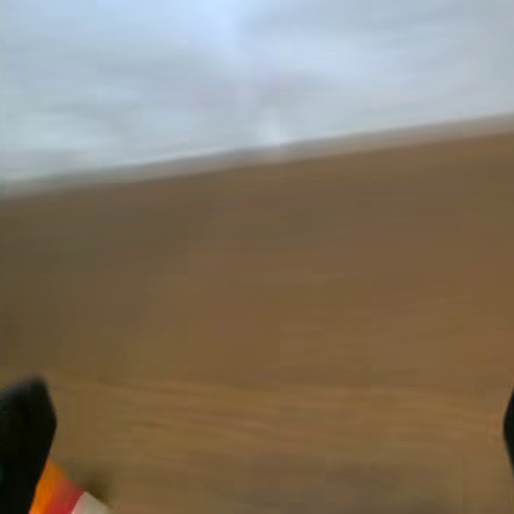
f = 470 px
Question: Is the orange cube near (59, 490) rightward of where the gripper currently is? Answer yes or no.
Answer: No

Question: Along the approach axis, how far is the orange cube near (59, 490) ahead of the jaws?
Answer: 0.115 m from the fingertips.

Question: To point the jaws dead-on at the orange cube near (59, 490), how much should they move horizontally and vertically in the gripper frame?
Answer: Move 0.141 m left and 0.194 m down.

